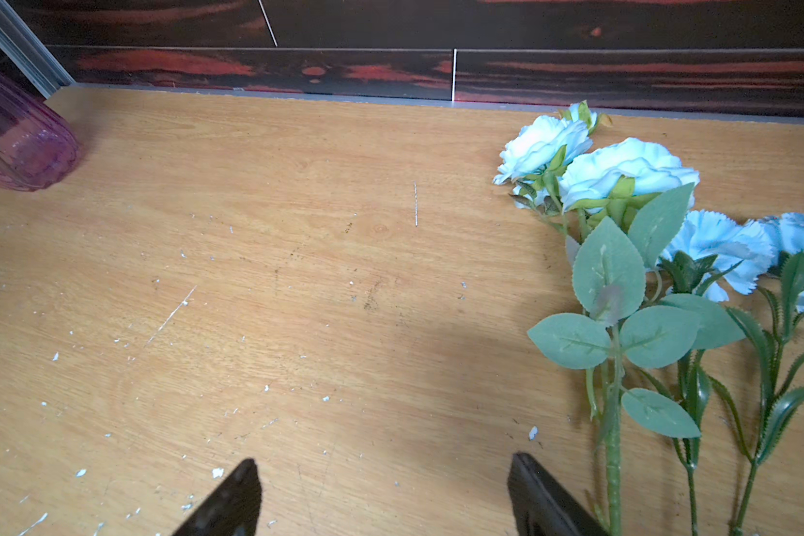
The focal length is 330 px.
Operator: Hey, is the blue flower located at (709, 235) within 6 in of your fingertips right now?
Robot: no
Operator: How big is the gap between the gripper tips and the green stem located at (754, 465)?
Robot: 23.3 cm
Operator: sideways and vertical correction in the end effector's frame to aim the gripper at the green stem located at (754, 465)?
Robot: right by 21.1 cm / down by 7.7 cm
